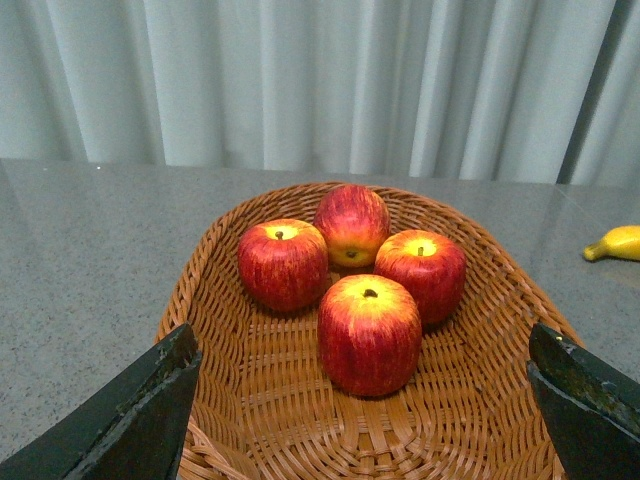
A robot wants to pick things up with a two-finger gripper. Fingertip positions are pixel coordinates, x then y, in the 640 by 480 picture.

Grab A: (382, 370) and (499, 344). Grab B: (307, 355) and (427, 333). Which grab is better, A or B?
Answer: B

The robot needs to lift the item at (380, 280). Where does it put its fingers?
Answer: [[301, 327], [437, 346]]

